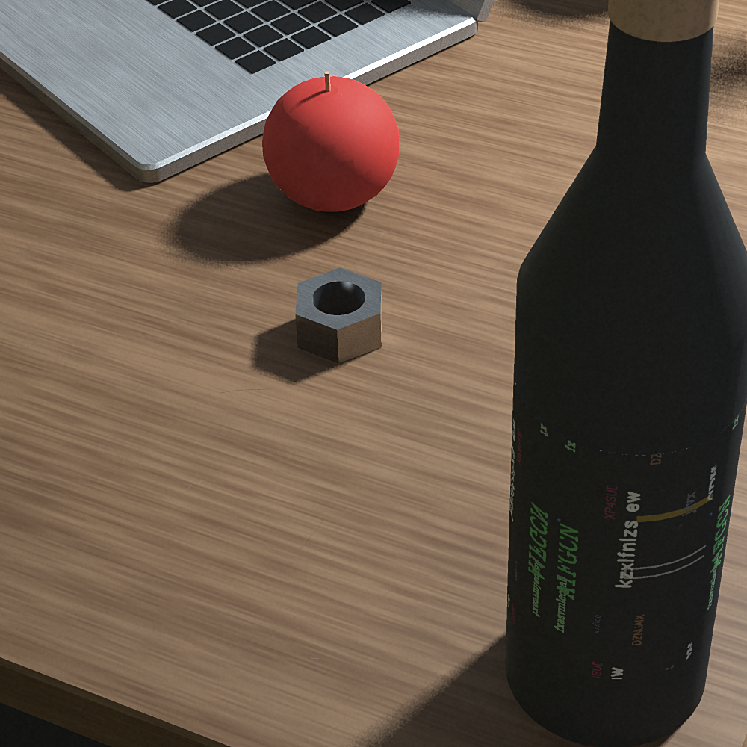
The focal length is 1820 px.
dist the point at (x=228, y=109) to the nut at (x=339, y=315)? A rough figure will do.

about 19 cm

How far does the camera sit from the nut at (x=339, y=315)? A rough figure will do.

about 82 cm

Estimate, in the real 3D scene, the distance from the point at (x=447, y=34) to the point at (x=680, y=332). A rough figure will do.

about 51 cm

